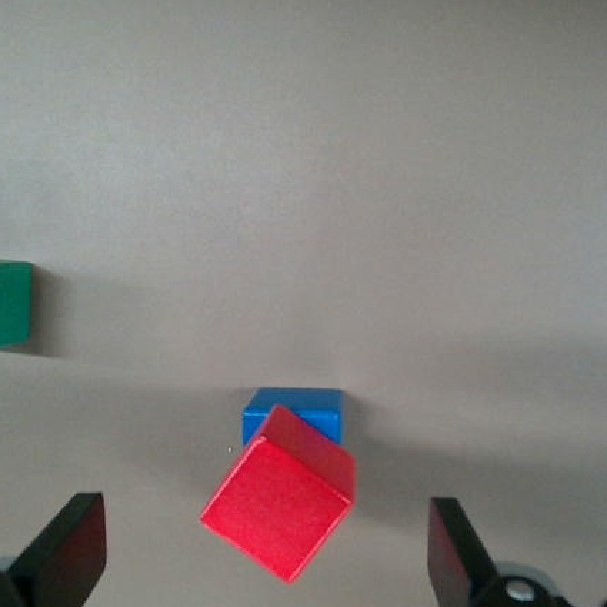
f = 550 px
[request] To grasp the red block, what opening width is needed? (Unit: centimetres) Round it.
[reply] 5 centimetres
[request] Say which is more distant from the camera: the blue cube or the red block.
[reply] The blue cube
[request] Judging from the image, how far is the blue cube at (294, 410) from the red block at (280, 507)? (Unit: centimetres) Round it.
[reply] 6 centimetres
